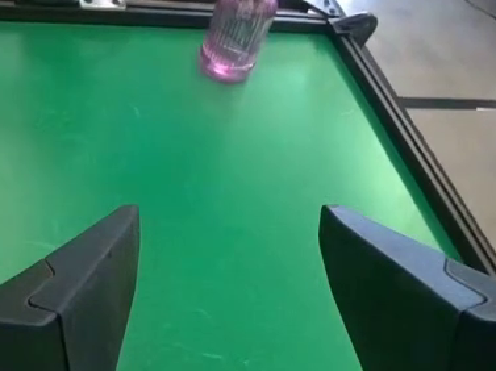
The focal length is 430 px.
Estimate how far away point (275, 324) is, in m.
0.324
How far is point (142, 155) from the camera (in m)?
0.387
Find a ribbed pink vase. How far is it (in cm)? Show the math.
Pixel: (245, 8)
Endpoints: (213, 13), (266, 34)
Apparent size = √((266 − 213)² + (34 − 13)²) = 57 px
True size ≈ 5.7 cm
Depth = focal length × true size / apparent size = 430 × 5.7 / 57 = 43.0 cm
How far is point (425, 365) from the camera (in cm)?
6.8
